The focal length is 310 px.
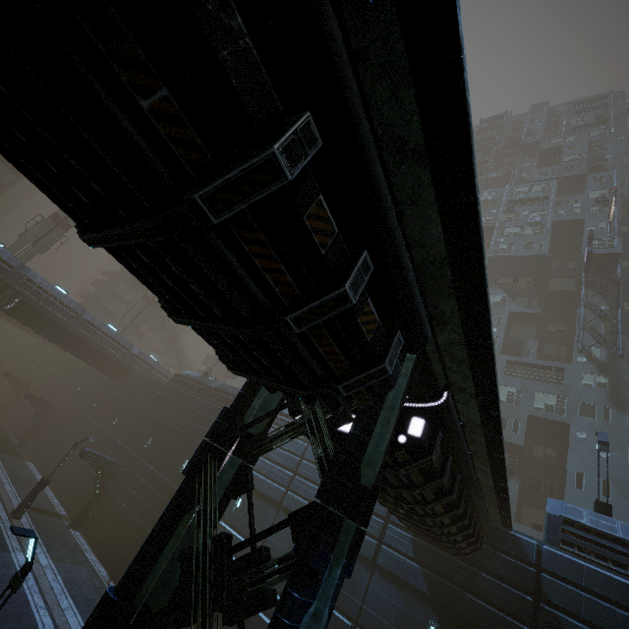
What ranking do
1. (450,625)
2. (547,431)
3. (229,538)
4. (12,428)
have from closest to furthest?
1. (229,538)
2. (450,625)
3. (547,431)
4. (12,428)

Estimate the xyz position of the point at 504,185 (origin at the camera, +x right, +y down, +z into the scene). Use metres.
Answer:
(30.74, -20.89, 50.84)

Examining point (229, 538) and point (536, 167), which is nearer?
point (229, 538)

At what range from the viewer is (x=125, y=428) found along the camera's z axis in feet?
95.6

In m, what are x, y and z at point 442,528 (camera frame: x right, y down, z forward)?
(3.82, 6.37, 9.37)

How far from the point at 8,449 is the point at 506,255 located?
57763mm

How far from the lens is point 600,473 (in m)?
23.8

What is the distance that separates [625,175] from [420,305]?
57331mm

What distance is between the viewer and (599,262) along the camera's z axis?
33188 mm

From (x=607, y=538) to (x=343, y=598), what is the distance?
1118 centimetres

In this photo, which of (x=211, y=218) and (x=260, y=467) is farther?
(x=260, y=467)

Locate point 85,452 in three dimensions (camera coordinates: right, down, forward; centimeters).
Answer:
(-1689, 1021, 2325)

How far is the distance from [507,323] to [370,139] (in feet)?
130

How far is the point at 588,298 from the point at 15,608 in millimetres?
45336

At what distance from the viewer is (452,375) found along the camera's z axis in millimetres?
6105

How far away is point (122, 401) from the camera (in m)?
31.9

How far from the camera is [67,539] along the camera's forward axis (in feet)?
70.4

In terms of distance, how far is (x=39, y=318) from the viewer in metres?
28.2

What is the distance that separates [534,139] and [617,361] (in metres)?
43.1

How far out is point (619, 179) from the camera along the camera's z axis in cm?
3756

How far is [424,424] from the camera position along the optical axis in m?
5.71

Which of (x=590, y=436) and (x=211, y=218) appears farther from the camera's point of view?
(x=590, y=436)

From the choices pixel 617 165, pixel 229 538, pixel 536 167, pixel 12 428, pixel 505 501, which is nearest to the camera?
pixel 229 538
